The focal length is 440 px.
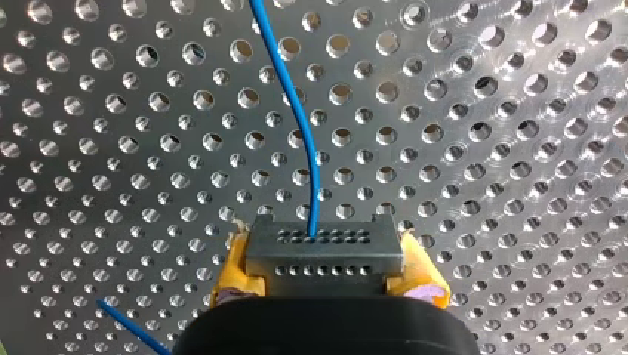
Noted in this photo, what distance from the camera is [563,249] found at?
22.7 cm

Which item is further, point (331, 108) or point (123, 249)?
point (123, 249)

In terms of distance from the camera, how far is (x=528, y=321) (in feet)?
0.85

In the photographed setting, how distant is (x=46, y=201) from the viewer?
231mm

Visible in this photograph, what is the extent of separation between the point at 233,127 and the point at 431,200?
10.1 centimetres

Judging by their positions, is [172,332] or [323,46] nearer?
[323,46]

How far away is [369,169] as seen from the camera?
21.0 centimetres

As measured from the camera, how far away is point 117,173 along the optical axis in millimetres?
219

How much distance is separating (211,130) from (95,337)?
0.561ft

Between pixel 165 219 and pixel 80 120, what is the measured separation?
0.203 ft

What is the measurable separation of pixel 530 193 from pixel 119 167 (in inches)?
7.84

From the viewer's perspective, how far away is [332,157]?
208mm

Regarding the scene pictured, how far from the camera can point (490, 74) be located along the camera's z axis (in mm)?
184

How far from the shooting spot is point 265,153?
20.9 centimetres

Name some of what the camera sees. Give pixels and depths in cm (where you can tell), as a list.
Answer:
- grey connector [325,250]: 12.9 cm
- blue cable [299,119]

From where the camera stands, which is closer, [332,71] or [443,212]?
[332,71]

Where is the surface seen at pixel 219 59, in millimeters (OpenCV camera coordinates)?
(-40, -55, 188)

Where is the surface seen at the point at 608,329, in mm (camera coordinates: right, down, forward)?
(166, 79, 253)
